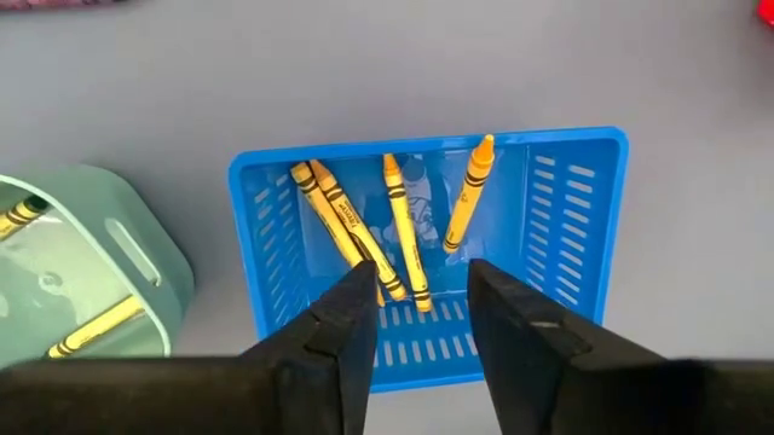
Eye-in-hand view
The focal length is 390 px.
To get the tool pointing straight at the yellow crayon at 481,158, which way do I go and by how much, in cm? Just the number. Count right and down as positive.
+2.3, -2.5
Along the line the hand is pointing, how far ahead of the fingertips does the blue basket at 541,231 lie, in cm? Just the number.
9.3
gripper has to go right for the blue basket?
yes
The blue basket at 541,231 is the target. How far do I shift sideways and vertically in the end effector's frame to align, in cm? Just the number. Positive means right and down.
+6.9, +2.3
